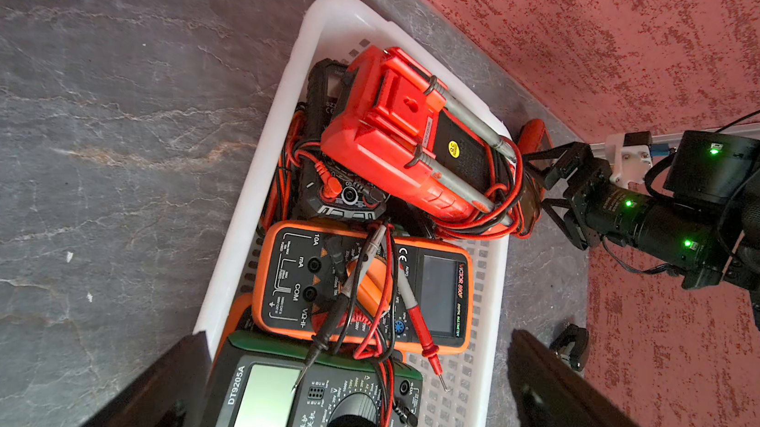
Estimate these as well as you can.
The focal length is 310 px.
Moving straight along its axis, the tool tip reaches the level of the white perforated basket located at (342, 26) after seven inches.
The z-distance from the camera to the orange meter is nine inches.
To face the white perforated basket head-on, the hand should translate zero inches to the left and three inches up.
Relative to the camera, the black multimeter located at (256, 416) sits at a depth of eight inches.
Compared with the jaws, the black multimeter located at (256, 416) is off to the left.
